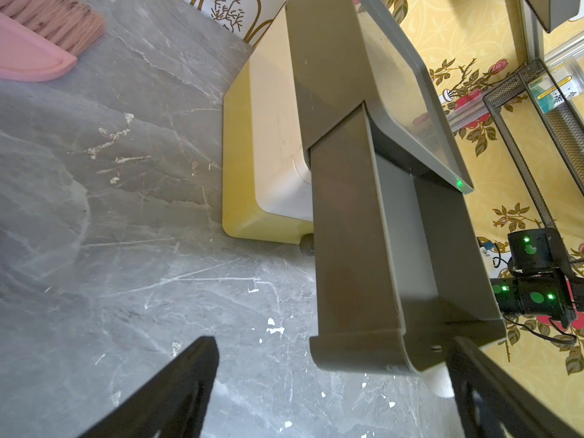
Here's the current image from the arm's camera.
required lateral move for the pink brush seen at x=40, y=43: left
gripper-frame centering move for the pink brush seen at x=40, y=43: left 24.7 centimeters, up 11.5 centimeters
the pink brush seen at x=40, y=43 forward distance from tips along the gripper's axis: 18.5 centimeters
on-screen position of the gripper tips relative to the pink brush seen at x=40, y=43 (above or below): below
